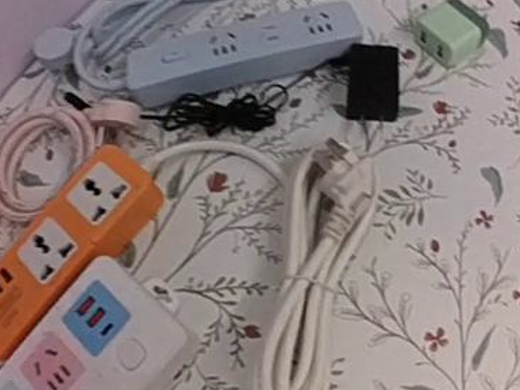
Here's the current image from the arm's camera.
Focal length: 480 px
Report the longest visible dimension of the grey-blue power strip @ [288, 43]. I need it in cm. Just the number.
17.2

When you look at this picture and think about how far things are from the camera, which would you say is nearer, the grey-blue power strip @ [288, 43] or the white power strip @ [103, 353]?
white power strip

